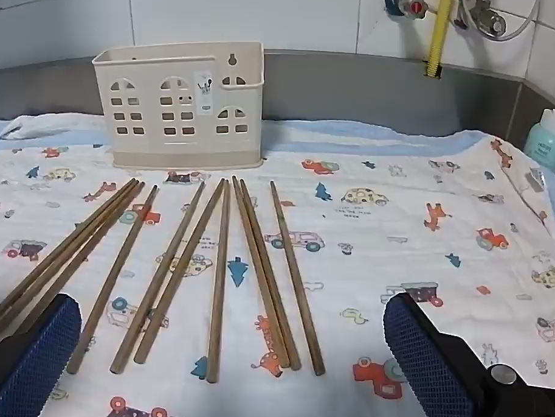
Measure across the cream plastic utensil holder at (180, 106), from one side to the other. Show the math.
Actual size ≈ 15.5 cm
Edge pixels: (178, 43), (180, 167)
Size in the image = √((180 − 178)² + (167 − 43)²) = 124 px
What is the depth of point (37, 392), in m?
0.074
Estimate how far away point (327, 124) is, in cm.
53.6
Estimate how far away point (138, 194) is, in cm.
42.3
